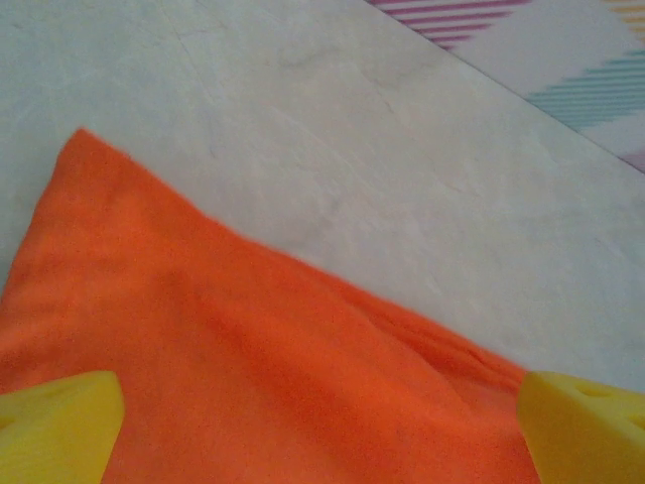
Question: i need the depth for point (x=216, y=18)
Answer: The camera is 16.8 centimeters from point (x=216, y=18).

Question: What's the 3D distance point (x=100, y=227) to point (x=209, y=363)?
Answer: They're about 6.4 centimeters apart.

Question: camera to point (x=341, y=131) distance pls
Answer: I'd estimate 20.1 centimeters.

Question: does point (x=209, y=363) sit closer to the lens than point (x=579, y=290) does
Answer yes or no.
Answer: Yes

